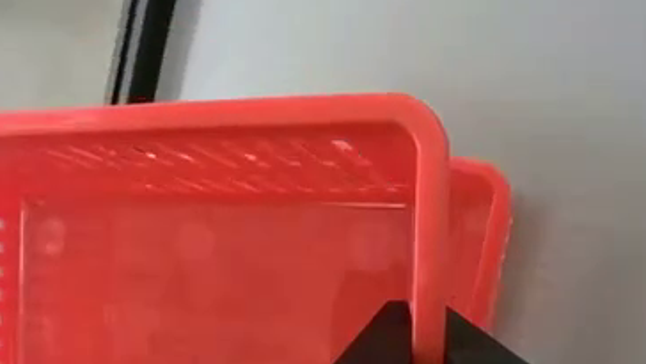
Which object, the point at [194, 125] or the red basket seen at [148, 292], has more distance to the camera? Reply in plain English. Answer: For the point at [194, 125] versus the red basket seen at [148, 292], the deeper object is the red basket seen at [148, 292].
Would you say the point at [199, 7] or the point at [512, 318] is farther from the camera? Reply in plain English. Answer: When the point at [199, 7] and the point at [512, 318] are compared by camera distance, the farther is the point at [199, 7].
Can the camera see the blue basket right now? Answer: No
